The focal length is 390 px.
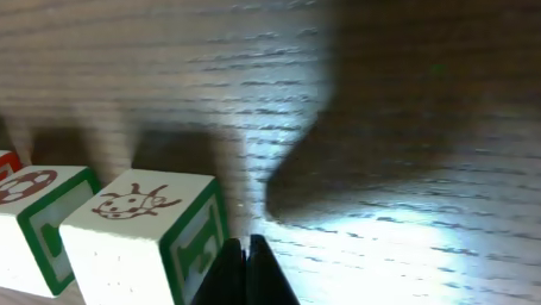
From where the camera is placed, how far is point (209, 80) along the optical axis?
95 mm

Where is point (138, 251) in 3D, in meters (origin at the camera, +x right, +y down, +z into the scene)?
(-0.030, 0.023, 0.087)

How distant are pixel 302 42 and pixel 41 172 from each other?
9.8 centimetres

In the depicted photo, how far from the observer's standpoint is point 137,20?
9.4 cm

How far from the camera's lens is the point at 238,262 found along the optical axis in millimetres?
80

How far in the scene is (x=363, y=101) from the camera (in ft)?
0.281

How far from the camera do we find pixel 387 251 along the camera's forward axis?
101mm

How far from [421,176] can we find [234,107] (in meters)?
0.046

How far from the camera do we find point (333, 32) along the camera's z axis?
81 millimetres

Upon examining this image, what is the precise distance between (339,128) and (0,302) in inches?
8.04

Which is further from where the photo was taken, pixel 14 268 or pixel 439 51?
pixel 14 268

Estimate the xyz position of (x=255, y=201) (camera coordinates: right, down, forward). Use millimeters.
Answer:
(-4, 13, 107)

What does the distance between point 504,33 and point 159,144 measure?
85mm

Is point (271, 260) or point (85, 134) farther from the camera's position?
point (85, 134)

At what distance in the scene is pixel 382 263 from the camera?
103mm

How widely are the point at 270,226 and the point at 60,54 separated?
0.079 metres

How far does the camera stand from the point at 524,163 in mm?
81

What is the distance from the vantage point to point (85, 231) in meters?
0.091

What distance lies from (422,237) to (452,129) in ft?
0.093

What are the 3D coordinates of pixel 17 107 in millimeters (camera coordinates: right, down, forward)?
(-86, -15, 123)

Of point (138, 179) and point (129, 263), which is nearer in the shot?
point (129, 263)
